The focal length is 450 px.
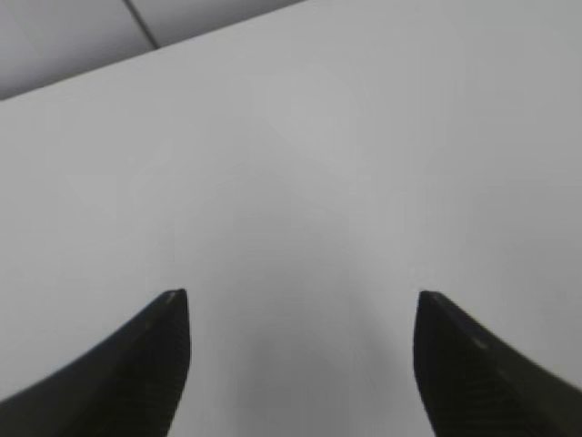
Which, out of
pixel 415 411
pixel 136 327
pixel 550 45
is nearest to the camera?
pixel 136 327

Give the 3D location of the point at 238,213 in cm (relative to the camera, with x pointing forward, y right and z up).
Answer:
(30.6, -3.6, -0.7)

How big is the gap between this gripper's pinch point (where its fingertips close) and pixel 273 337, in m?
0.155

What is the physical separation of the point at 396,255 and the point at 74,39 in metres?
0.349

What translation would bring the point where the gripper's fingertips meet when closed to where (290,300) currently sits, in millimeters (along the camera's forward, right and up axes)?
(154, -3, -28)

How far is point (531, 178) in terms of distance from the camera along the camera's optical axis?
0.288m

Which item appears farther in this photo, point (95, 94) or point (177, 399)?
point (95, 94)

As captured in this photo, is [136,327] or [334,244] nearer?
[136,327]

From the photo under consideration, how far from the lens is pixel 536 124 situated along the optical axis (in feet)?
0.999

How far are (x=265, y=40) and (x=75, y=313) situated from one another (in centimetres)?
25.1

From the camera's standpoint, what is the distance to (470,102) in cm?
31.9

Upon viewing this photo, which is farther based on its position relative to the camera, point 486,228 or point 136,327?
point 486,228

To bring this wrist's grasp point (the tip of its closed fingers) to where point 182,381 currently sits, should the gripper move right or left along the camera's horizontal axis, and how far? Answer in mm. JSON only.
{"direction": "left", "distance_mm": 30}

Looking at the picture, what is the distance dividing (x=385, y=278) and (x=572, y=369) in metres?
0.104

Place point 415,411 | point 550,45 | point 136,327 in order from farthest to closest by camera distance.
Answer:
point 550,45 → point 415,411 → point 136,327

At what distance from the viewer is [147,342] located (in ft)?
0.301

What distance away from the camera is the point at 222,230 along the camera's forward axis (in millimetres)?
302

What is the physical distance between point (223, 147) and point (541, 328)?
23.2 cm

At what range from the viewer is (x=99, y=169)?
1.121 feet

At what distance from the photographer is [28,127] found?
372mm

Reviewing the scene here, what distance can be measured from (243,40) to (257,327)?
0.237 m

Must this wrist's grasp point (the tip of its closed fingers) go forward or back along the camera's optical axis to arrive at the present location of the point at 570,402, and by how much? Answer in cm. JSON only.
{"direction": "back", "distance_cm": 5.0}

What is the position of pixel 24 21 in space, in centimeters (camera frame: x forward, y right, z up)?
(38.6, -22.9, 15.6)

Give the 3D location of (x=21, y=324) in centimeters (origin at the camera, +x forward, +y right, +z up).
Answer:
(29.8, -17.8, -8.0)

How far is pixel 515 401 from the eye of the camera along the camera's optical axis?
71 millimetres

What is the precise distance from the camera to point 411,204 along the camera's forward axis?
0.942ft

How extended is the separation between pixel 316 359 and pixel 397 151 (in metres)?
0.146
